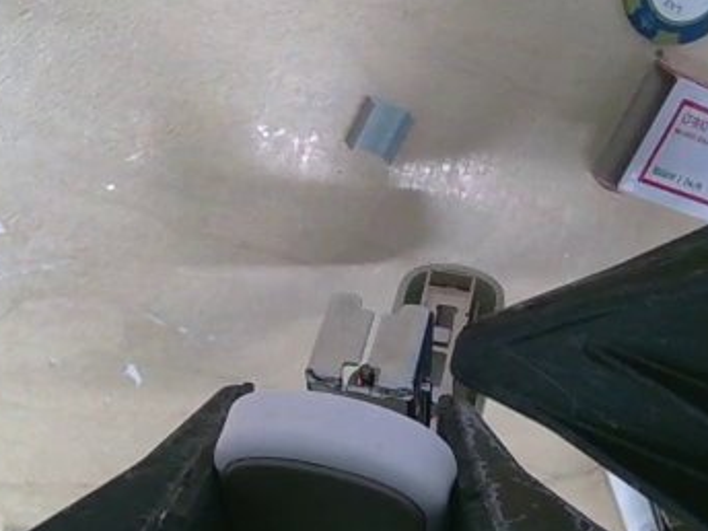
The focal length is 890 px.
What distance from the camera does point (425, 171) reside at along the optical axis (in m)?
0.251

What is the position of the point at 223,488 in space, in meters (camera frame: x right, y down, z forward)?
(-0.017, 0.029, 0.115)

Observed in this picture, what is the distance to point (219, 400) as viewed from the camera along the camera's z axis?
13.7 centimetres

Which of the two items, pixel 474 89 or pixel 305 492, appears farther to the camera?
pixel 474 89

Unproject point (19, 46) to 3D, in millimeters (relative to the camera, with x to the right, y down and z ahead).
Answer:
(-77, -50, 207)

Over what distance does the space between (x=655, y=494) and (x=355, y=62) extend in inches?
5.02

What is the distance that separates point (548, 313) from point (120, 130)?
11.4cm

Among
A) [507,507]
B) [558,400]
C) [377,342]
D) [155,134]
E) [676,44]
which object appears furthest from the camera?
[676,44]

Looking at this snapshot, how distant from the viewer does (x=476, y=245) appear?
269 millimetres

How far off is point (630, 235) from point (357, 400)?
19.8 cm

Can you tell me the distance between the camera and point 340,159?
0.243 meters

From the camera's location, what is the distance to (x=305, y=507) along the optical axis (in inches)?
4.39

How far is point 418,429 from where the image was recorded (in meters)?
0.110

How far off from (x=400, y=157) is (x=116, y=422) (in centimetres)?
11.5

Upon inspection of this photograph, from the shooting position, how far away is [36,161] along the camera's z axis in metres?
0.221

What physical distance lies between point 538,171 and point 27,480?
0.584 feet

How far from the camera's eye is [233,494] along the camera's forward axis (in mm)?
114

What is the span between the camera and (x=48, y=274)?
0.237 metres

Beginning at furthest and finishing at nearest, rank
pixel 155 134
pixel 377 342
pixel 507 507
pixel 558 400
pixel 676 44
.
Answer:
pixel 676 44 > pixel 155 134 > pixel 558 400 > pixel 377 342 > pixel 507 507

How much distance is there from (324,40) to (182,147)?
45 millimetres

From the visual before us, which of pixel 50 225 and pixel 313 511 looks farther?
pixel 50 225

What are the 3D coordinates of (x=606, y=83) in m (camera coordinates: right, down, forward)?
(0.073, -0.053, 0.253)

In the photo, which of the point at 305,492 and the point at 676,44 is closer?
the point at 305,492
